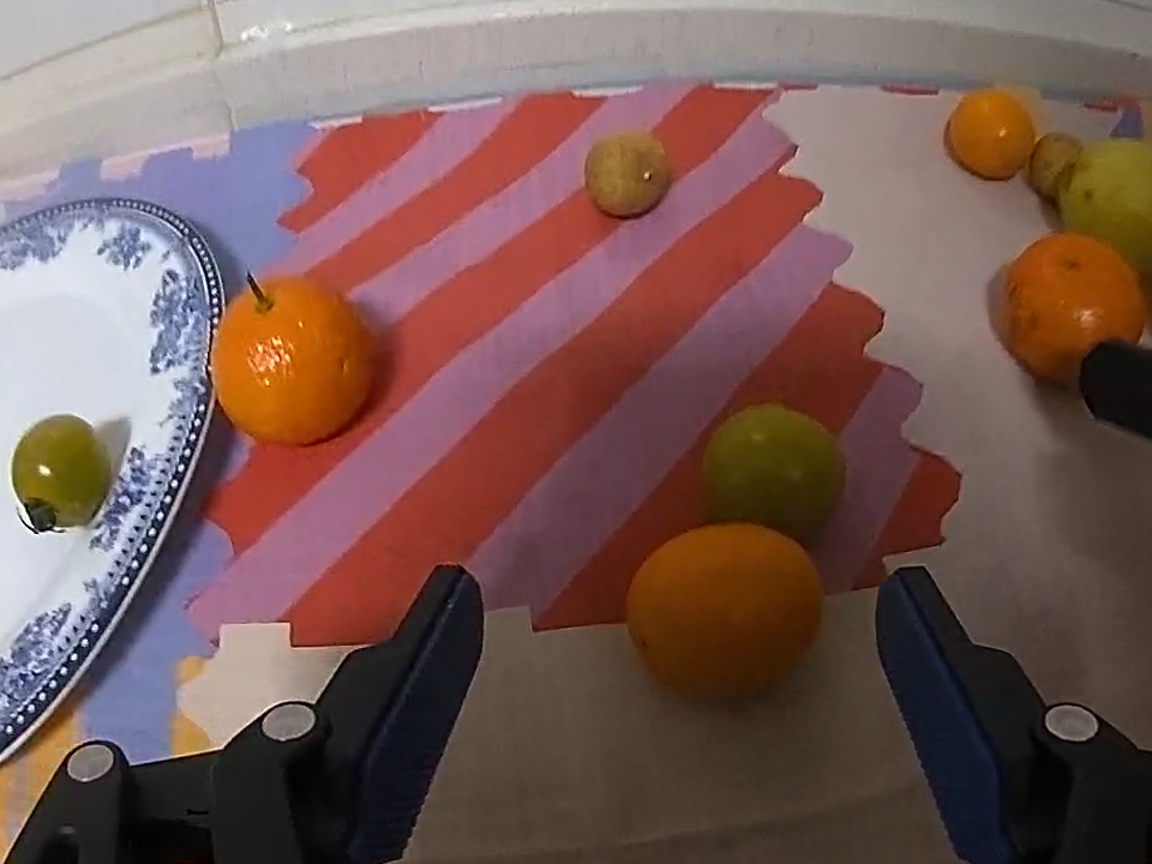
> Please compare the orange and the striped mat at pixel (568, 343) and say which is nearer to the camera.
the orange
> I'm about to grab the small brownish fruit at pixel (625, 172). How wide is it? A rough figure will do.
3 centimeters
> How far is the blue-rimmed white plate from me, looking through this camera? A rough figure will do.
13 centimeters
> In terms of distance to the camera, which is greater: the small green fruit at pixel (58, 469) or the small brownish fruit at pixel (625, 172)?
the small brownish fruit
> Estimate how far from the lens the stem is. A rough figure will do.
14 centimeters
